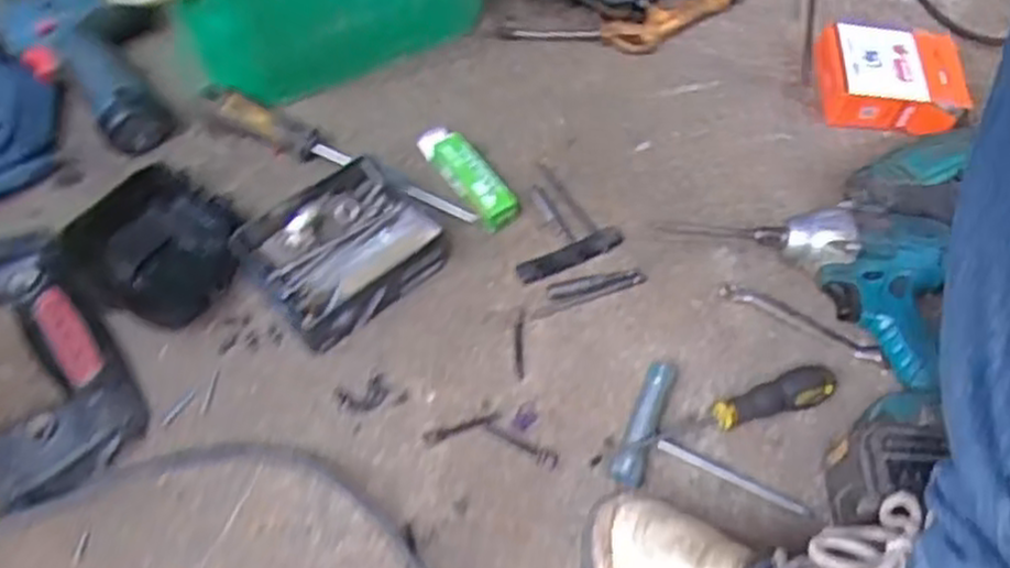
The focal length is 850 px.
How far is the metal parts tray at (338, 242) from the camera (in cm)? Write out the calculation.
Endpoints: (271, 303), (413, 200)
Physical size ~ 13.2 cm
Size in the image = sqrt((413 - 271)**2 + (303 - 200)**2) = 175 px
Distance from the camera = focal length * physical size / size in the image = 850 * 13.2 / 175 = 64.1 cm
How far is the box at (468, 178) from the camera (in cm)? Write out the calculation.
Endpoints: (428, 130), (511, 221)
Physical size ~ 10.0 cm
Size in the image = sqrt((511 - 428)**2 + (221 - 130)**2) = 123 px
Distance from the camera = focal length * physical size / size in the image = 850 * 10.0 / 123 = 69.1 cm
